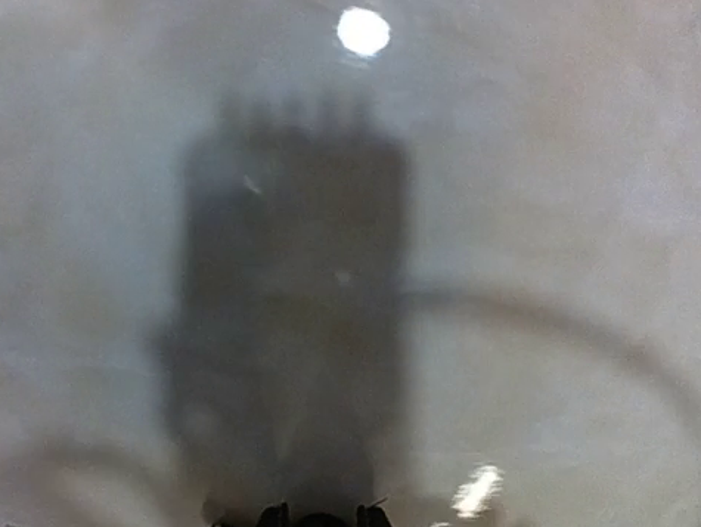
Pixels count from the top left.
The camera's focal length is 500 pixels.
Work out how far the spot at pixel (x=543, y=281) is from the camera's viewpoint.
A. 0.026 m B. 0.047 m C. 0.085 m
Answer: C
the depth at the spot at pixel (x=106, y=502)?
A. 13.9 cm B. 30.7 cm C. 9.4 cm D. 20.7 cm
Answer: C
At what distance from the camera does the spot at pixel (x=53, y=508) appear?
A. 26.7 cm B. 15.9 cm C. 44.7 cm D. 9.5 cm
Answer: D
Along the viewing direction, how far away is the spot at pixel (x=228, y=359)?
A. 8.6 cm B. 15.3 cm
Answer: A
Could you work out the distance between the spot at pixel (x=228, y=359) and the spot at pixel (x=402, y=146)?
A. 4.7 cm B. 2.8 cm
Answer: A
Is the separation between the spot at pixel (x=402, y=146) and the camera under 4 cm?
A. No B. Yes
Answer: A
